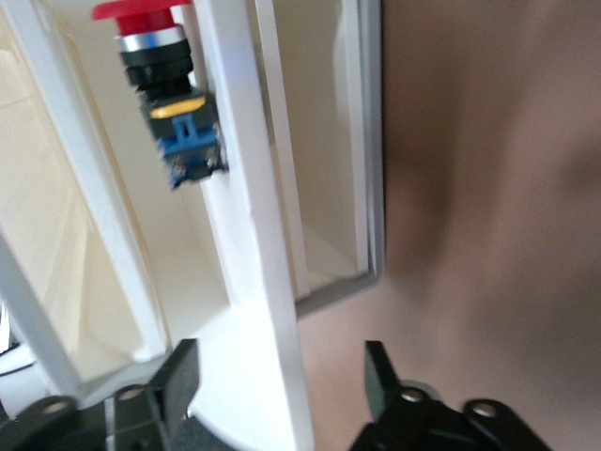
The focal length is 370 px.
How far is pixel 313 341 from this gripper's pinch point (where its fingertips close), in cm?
50.8

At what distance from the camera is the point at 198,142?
182 mm

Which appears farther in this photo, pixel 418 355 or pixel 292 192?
pixel 418 355

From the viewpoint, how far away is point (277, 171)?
11.42 inches

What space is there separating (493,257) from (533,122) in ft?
0.29

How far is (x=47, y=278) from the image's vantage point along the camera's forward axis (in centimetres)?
29.9

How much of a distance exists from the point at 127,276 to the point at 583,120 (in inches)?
11.30

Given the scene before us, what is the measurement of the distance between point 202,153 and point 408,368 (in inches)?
12.32

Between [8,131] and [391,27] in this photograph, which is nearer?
[391,27]

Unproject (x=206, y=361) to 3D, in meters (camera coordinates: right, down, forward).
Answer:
(-0.083, 0.112, 0.308)

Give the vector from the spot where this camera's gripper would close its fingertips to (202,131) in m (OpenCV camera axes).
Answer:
(-0.040, -0.111, 0.016)

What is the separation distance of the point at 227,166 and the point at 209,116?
25mm

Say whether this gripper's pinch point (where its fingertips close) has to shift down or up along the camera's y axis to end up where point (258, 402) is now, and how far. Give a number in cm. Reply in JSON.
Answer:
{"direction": "down", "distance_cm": 6.8}

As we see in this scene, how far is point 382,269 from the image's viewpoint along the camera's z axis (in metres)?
0.37

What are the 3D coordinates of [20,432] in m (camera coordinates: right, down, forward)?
(-0.072, 0.051, 0.092)

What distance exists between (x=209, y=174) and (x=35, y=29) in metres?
0.12

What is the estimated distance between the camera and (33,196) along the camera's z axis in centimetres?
33.6

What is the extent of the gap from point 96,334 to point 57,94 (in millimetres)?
213

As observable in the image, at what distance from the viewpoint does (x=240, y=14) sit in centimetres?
13.6

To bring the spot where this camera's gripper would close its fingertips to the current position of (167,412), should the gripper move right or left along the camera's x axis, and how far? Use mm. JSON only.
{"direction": "left", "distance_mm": 34}

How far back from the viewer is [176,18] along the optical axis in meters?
0.18

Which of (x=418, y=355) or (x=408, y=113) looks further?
(x=418, y=355)

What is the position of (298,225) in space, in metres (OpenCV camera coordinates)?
(-0.005, -0.004, 0.311)

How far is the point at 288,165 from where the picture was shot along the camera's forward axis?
28.6 cm

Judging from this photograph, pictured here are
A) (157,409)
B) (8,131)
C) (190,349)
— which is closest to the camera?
(157,409)

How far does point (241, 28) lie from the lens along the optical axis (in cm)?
13.8

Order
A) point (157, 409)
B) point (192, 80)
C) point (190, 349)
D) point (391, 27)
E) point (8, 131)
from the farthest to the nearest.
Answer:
point (8, 131) → point (391, 27) → point (192, 80) → point (190, 349) → point (157, 409)
